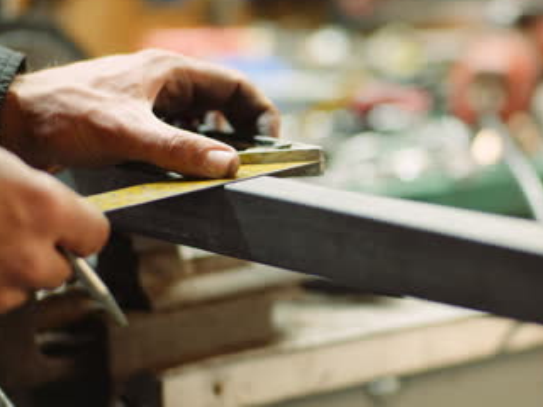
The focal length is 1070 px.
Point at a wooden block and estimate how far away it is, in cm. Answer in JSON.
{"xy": [190, 333], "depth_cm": 89.7}
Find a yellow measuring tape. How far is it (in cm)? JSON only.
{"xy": [184, 185], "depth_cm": 71.9}
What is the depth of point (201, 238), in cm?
71.0
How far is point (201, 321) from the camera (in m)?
0.898
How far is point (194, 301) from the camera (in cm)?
89.0
